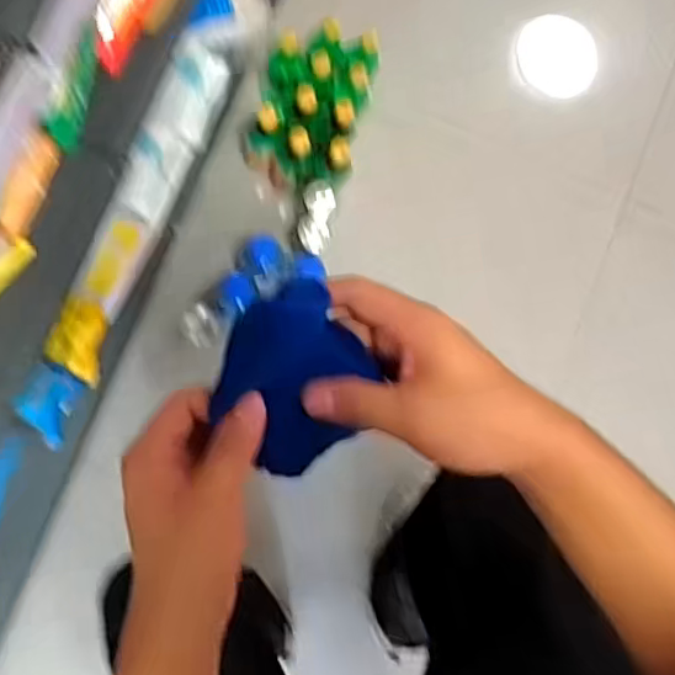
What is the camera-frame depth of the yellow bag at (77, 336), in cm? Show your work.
Opposite edges: (101, 306), (64, 370)
Actual span across the line of sight ≈ 11.1 cm
Span in the image = √((101 − 64)² + (370 − 306)²) = 74 px
Focal length ≈ 720 px
Depth = focal length × actual span / span in the image = 720 × 11.1 / 74 = 108.0 cm
